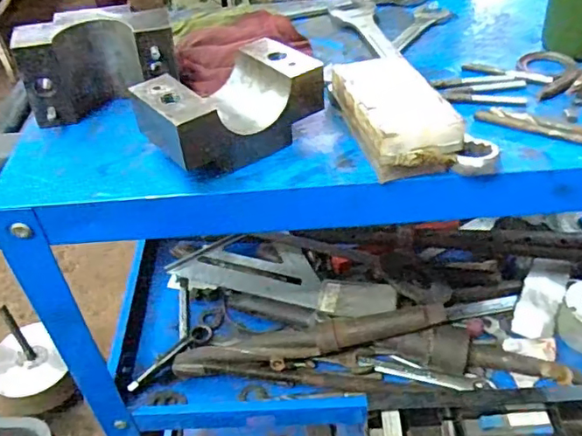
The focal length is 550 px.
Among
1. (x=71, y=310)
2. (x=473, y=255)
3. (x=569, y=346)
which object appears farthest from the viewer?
(x=473, y=255)

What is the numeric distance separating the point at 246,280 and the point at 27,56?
1.386ft

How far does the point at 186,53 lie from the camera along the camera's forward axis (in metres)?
0.507

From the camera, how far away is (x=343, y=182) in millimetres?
401

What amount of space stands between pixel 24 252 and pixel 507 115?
388 mm

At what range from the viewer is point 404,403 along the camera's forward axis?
602mm

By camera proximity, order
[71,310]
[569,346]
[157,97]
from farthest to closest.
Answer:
[569,346]
[71,310]
[157,97]

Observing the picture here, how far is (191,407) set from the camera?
64.3 cm

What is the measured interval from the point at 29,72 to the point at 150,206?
0.152 metres

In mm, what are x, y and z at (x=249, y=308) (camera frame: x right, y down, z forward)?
(-56, 123, 740)

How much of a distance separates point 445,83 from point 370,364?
34.4 centimetres

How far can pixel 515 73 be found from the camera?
0.483 metres

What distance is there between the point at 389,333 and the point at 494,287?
18.1 centimetres

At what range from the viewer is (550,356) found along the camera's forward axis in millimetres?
662

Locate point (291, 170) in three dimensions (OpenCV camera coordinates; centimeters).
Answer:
(0.0, -3.5, 41.8)

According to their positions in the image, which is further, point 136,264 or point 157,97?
point 136,264

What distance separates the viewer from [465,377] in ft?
2.107

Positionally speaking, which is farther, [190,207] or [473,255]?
[473,255]

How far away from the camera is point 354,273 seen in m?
0.786

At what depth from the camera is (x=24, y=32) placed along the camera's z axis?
1.447ft

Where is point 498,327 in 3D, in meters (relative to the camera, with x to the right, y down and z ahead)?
(0.257, 0.136, 0.697)

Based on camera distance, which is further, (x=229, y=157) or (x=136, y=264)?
(x=136, y=264)

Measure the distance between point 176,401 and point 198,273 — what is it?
18.3cm
